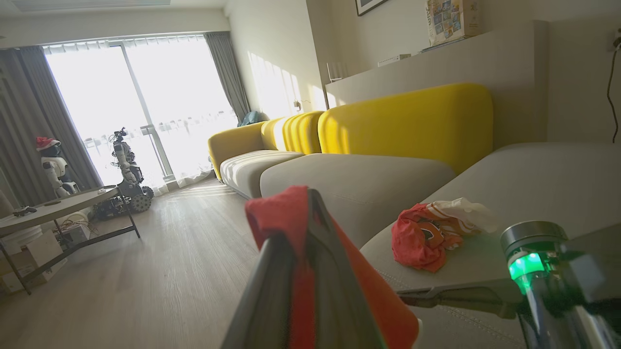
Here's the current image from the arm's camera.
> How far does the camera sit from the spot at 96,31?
Somewhere near 2908 mm.
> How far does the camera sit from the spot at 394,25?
Somewhere near 1887 mm.
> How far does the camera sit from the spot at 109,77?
Somewhere near 3125 mm.
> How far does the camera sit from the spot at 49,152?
Somewhere near 2336 mm.
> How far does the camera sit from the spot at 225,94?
Somewhere near 3882 mm.
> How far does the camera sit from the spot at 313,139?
Somewhere near 2128 mm.
